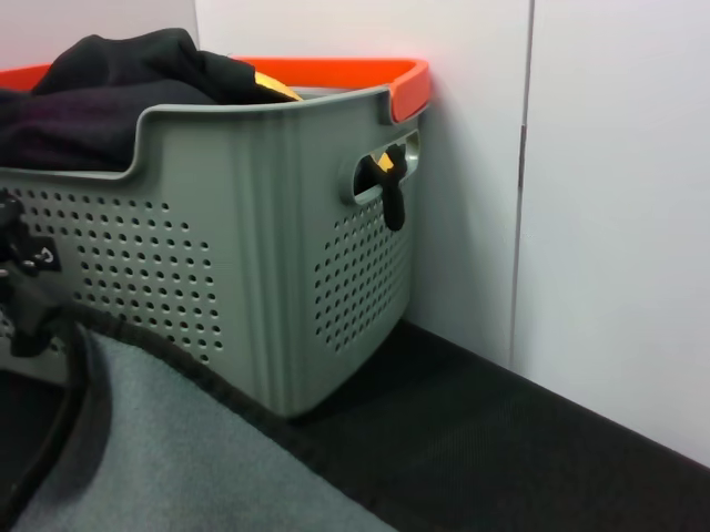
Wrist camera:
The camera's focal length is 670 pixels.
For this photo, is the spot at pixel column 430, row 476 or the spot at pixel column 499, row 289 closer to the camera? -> It's the spot at pixel column 430, row 476.
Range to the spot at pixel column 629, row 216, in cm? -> Depth: 42 centimetres.
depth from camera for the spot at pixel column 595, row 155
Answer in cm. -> Its depth is about 43 centimetres.
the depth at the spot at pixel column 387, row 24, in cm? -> It's roughly 52 centimetres from the lens.
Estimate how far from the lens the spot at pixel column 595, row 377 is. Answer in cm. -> 47 centimetres, roughly.
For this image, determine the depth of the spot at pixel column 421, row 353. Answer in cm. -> Close to 52 centimetres.
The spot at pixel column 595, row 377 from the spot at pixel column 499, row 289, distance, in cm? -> roughly 9 centimetres
